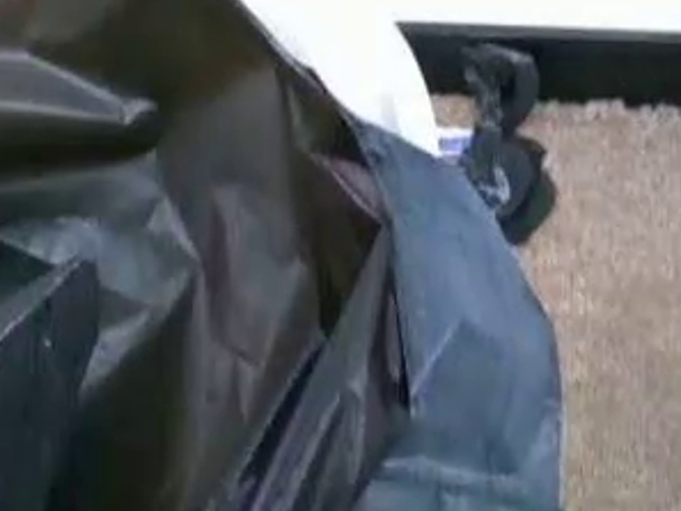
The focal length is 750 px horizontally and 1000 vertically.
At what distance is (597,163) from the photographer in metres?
0.569

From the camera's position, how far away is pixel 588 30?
581 mm

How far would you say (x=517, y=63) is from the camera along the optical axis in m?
0.596

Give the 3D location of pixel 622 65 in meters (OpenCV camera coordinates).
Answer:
(0.219, -0.110, 0.584)

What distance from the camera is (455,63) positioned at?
2.058ft

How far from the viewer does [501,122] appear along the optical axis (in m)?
0.599

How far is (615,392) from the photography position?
18.47 inches

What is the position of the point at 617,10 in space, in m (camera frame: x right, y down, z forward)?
(0.209, -0.138, 0.568)

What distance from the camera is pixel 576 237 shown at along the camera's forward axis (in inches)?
21.16

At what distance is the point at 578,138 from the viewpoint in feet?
1.921

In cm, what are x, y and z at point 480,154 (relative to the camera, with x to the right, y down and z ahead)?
(10.9, -5.9, 58.8)

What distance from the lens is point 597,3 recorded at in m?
0.569
